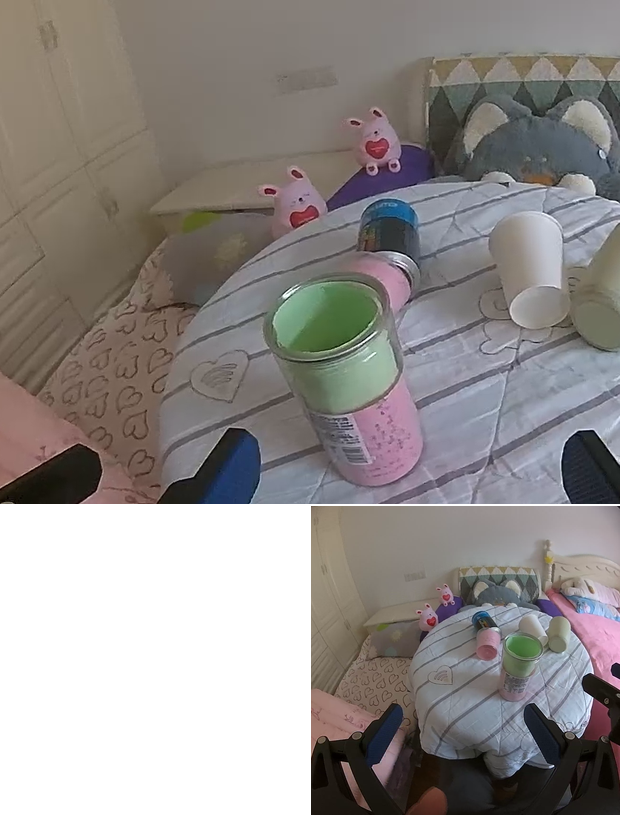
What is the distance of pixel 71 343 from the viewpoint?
6.026 feet

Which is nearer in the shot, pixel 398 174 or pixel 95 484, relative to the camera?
pixel 95 484

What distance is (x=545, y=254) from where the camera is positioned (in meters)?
0.338

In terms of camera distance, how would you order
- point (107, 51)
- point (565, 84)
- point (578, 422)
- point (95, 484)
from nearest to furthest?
point (95, 484) → point (578, 422) → point (565, 84) → point (107, 51)

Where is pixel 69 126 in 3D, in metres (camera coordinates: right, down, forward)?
(-1.081, -0.579, 1.780)

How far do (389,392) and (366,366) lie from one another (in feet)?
0.094

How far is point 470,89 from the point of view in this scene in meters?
1.117

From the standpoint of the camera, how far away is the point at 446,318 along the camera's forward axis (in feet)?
1.294

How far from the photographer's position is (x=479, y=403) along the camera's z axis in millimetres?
302

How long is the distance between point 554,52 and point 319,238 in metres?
0.993

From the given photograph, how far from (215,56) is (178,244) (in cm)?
81.2

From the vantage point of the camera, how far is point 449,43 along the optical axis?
4.088 feet

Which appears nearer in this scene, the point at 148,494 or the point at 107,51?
the point at 148,494

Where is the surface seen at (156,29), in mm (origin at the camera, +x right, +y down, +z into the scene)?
(-728, -1002, 1811)

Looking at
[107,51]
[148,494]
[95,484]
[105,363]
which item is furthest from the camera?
[107,51]

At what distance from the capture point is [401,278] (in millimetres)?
400

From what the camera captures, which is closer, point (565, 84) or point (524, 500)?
point (524, 500)

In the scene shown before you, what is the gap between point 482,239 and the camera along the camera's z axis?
48.5 centimetres

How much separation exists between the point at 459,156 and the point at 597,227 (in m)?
0.686

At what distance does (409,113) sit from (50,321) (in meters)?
1.638

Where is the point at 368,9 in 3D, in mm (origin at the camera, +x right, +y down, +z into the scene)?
(148, -788, 1331)

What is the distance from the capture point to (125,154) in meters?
2.032

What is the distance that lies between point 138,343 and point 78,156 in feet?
3.308
